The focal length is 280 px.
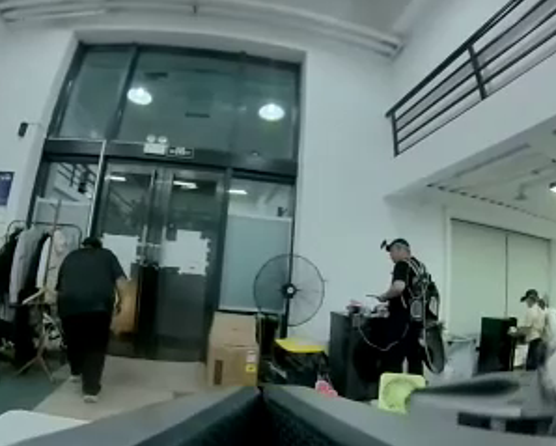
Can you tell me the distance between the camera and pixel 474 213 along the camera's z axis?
14.688 ft

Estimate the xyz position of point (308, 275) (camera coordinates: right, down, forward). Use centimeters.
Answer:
(40.0, 67.0, 358.8)

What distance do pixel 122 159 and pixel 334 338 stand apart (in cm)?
364.5

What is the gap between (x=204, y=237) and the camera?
3.67m

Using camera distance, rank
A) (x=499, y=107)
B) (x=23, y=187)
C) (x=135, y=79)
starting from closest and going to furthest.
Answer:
(x=499, y=107)
(x=23, y=187)
(x=135, y=79)

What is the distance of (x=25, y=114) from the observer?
10.194 ft

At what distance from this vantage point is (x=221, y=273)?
362.3 cm

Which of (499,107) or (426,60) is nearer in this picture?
(499,107)

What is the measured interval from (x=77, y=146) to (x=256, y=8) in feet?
10.87

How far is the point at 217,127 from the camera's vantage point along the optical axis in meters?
4.08

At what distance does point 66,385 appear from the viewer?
201.3 cm

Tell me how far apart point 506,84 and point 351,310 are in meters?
2.72

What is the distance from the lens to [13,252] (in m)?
2.56

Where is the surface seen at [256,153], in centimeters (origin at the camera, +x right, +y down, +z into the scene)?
(-30.6, -100.7, 406.7)

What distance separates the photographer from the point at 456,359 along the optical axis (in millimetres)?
3202

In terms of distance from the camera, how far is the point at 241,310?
3633 mm

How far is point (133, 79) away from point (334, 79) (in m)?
3.18

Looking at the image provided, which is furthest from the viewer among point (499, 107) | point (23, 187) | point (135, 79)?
point (135, 79)

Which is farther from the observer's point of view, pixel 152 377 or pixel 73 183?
pixel 73 183

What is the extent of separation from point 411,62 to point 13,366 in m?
6.55

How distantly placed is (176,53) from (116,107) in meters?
1.37

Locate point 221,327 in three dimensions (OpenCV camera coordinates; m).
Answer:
(-0.641, 1.184, 3.025)

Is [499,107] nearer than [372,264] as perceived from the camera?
Yes
